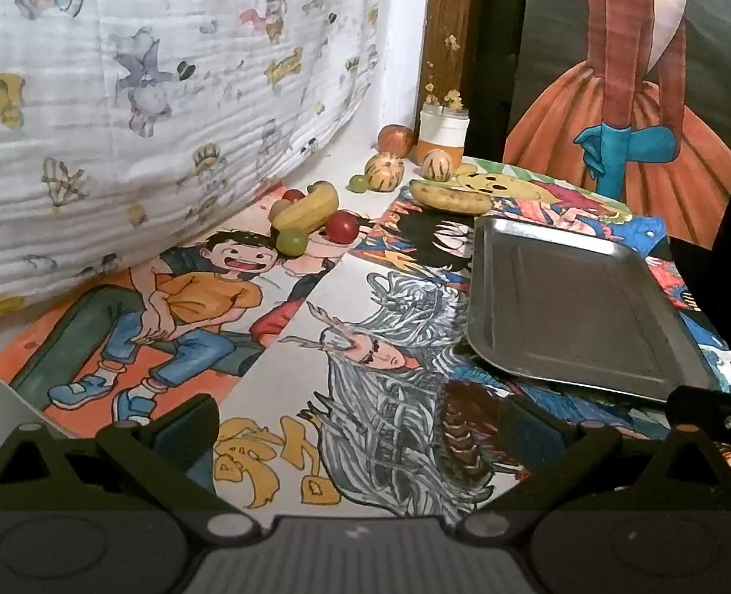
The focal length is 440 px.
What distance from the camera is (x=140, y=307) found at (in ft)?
0.896

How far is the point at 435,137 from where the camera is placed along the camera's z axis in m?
0.674

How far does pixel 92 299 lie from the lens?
26.3 centimetres

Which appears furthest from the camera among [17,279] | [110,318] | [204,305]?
[204,305]

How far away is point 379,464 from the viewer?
0.188 meters

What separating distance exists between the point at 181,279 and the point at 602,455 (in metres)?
0.305

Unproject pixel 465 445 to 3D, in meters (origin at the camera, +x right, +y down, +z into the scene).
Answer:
(0.049, 0.072, 0.201)

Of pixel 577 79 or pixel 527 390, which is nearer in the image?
pixel 527 390

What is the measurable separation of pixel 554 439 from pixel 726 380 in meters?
0.301

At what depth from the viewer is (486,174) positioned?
0.712 m

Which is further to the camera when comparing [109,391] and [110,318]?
[110,318]

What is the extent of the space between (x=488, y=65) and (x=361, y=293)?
801 mm

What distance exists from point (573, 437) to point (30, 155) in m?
0.270

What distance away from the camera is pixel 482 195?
51.0cm

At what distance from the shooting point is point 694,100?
0.707 m

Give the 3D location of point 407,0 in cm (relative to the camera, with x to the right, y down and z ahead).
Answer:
(8.1, -54.2, 66.7)

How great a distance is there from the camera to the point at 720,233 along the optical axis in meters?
0.813

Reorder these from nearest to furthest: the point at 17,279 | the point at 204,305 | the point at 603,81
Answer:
1. the point at 17,279
2. the point at 204,305
3. the point at 603,81

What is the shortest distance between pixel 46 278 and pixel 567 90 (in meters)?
0.993

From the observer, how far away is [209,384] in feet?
0.746

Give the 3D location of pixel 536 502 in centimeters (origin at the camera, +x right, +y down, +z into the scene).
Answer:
(2.9, 3.5, 6.5)

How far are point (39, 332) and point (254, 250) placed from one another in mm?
201
